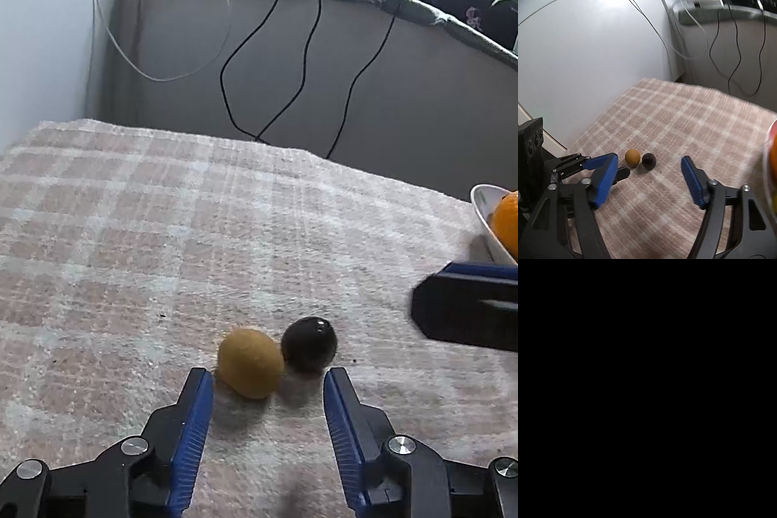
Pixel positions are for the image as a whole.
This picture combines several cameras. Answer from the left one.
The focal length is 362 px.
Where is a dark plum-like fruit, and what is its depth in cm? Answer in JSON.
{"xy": [308, 344], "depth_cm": 15.2}
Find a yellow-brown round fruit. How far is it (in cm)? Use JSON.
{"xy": [250, 363], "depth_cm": 13.4}
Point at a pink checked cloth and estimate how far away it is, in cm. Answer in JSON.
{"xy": [88, 259], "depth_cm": 16.9}
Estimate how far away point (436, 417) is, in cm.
15.5
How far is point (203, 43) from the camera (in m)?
0.436
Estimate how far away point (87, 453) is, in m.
0.109
